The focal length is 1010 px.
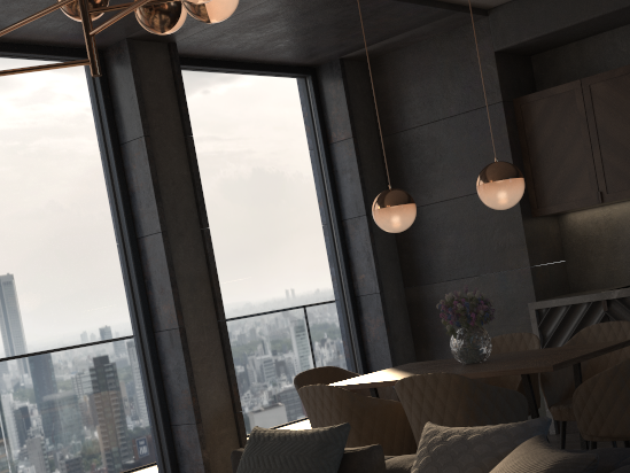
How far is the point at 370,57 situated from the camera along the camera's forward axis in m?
7.99

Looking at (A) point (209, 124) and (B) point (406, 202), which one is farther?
(A) point (209, 124)

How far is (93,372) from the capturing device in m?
6.23

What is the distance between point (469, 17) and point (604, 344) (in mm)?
3153

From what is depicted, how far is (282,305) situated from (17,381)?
6.94 ft

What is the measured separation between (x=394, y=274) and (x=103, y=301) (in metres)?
2.46

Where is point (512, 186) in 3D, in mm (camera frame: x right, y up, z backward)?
(955, 243, -4874)

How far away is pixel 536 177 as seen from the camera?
7229 mm

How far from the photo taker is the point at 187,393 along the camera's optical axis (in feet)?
20.8

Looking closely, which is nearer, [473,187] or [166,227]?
[166,227]

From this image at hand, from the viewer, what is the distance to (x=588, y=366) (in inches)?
216

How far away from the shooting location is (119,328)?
6418mm

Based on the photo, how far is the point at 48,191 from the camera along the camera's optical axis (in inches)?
246

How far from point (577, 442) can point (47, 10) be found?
4497mm

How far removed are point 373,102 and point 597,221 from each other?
2.00 meters

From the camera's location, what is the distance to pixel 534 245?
7231 millimetres

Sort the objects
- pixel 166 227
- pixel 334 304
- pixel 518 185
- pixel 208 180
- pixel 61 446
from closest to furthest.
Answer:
pixel 518 185, pixel 61 446, pixel 166 227, pixel 208 180, pixel 334 304

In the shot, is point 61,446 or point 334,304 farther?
point 334,304

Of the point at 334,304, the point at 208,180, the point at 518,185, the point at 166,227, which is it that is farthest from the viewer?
the point at 334,304

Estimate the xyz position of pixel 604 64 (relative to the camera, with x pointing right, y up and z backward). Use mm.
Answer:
(2059, 1225, -7172)

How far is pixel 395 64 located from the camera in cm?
788

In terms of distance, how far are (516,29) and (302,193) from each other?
1981 millimetres

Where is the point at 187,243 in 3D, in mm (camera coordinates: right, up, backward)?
(-799, -53, -6556)
